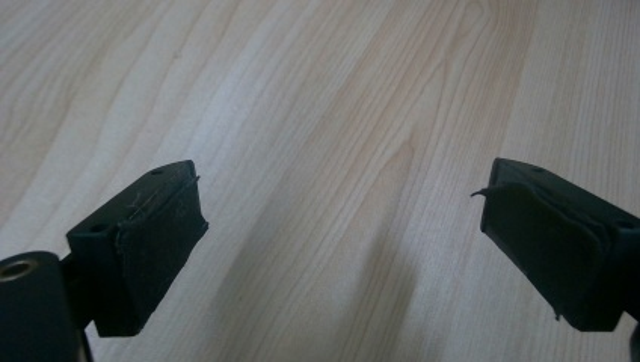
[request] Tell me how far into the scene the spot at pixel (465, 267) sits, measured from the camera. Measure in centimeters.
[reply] 12.7 cm.
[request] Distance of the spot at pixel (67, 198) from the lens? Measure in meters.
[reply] 0.121 m.
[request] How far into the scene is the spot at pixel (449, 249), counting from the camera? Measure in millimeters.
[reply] 129 mm.
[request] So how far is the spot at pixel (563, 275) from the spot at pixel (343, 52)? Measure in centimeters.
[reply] 13.2 cm.
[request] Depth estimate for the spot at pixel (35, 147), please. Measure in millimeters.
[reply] 127 mm.
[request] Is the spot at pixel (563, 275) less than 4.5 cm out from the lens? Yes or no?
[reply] No.
